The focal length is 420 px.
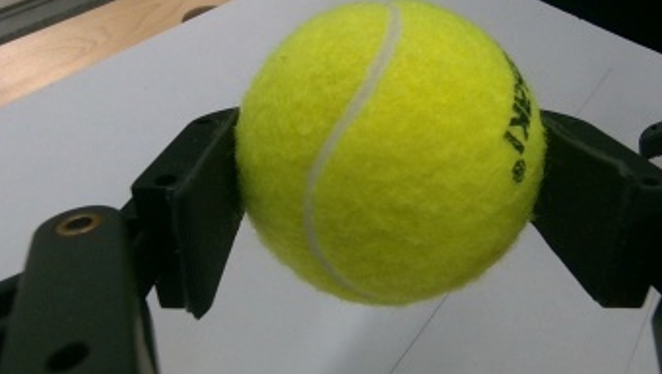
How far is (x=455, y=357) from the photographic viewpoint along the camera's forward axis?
21.0 centimetres

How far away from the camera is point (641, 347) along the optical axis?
215 mm

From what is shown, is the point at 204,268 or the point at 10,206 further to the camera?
the point at 10,206

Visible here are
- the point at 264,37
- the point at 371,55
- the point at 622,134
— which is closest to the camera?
the point at 371,55

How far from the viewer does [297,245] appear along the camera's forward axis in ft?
0.296

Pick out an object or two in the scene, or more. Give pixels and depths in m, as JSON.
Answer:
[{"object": "ball", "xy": [391, 150], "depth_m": 0.076}]

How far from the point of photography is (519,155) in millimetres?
82

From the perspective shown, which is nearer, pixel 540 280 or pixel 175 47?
pixel 540 280

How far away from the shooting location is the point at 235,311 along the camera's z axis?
0.221m

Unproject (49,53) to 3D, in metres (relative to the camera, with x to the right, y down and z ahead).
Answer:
(-0.238, -0.114, 0.368)

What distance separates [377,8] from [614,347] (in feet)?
0.744

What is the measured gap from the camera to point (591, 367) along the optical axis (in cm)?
20.9

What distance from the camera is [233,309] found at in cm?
22.1

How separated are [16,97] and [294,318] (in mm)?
285

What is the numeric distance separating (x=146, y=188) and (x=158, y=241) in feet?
0.034

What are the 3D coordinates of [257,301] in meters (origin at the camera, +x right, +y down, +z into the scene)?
(-0.038, 0.059, 0.224)

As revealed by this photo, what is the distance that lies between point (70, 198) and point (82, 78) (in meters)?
0.111

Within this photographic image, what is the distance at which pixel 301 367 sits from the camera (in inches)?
8.08
